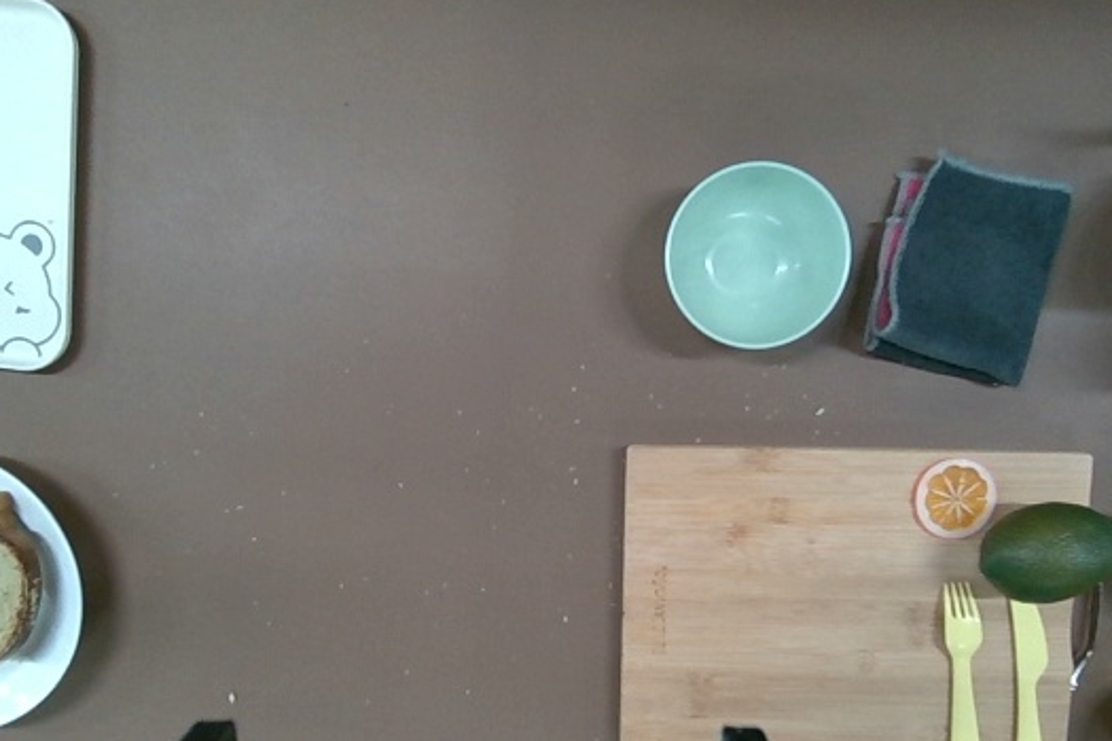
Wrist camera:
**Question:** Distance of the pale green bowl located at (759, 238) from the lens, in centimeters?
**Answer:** 56.5 cm

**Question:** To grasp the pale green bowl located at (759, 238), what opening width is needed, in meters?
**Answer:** 0.119 m

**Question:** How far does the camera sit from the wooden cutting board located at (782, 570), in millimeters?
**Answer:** 594 mm

